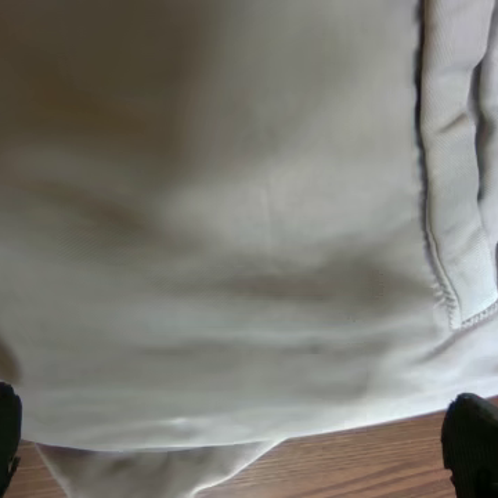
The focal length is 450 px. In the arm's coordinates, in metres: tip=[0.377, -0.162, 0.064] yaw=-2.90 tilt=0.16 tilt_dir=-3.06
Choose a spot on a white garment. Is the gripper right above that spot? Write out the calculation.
White garment: pixel (253, 220)
Going straight down, the gripper lands at: (201, 257)
Offset right in the image: about 0.018 m
Offset up in the image: about 0.013 m
Image right, in the arm's axes = (cos(yaw), sin(yaw)) = (cos(-2.90), sin(-2.90)) = (-0.971, -0.239)
Image up, in the arm's axes = (-sin(yaw), cos(yaw)) = (0.239, -0.971)
Move = offset right * image right + offset up * image up = 0.018 * (-0.971, -0.239) + 0.013 * (0.239, -0.971) = (-0.014, -0.017) m
New position = tip + move = (0.377, -0.162) + (-0.014, -0.017) = (0.363, -0.179) m
Length of the move = sqrt((-0.014)^2 + (-0.017)^2) = 0.022 m
Lined up (within 0.02 m)? 0.022 >= 0.02, so no
